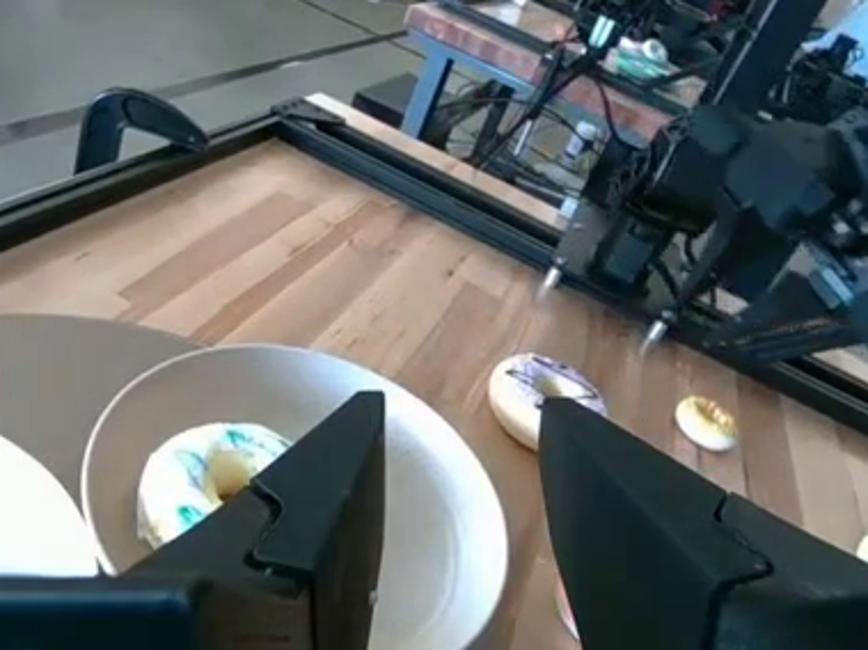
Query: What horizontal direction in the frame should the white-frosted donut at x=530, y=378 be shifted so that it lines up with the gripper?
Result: left
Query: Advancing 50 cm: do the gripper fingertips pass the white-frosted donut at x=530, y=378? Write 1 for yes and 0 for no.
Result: 1
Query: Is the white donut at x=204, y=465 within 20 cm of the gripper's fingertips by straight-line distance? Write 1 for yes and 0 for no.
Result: 0
